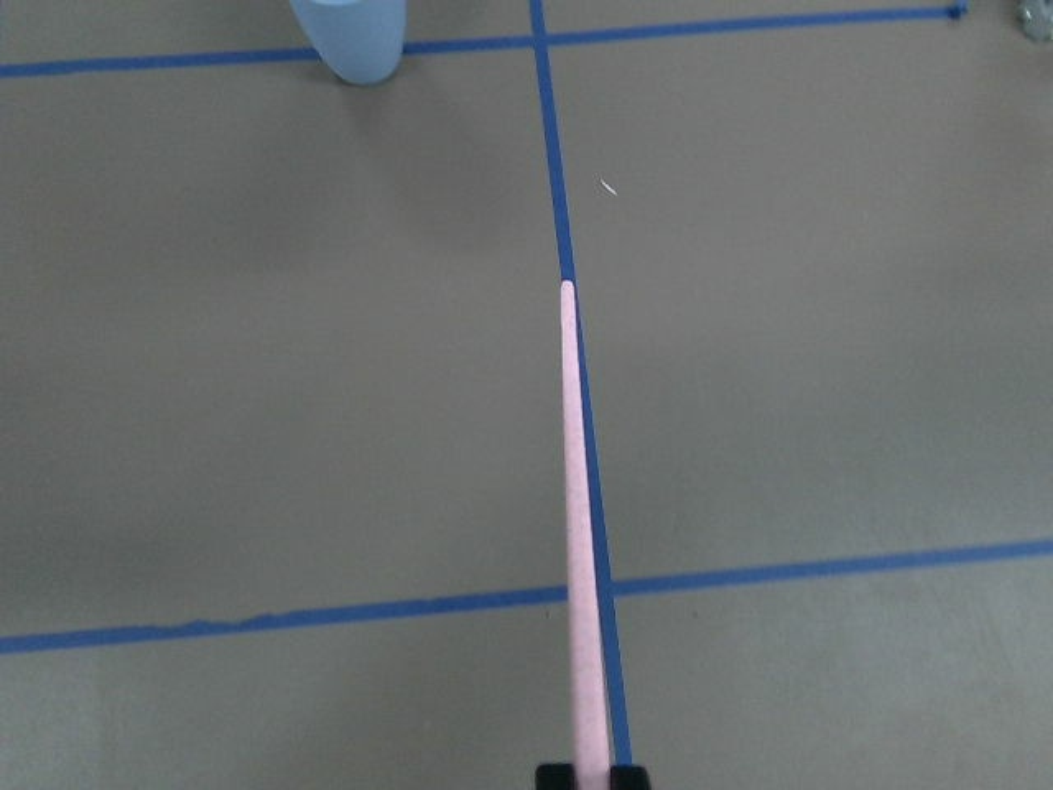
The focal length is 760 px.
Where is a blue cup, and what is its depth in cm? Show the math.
Position in the image: (356, 33)
Edges: (311, 41), (403, 41)
Span in pixels = 403 - 311 = 92 px
Physical span ~ 6.1 cm
Distance from the camera = focal length * physical span / span in pixels = 760 * 6.1 / 92 = 50.4 cm
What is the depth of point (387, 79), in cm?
55.1
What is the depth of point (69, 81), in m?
0.539
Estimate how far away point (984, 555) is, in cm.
50.5
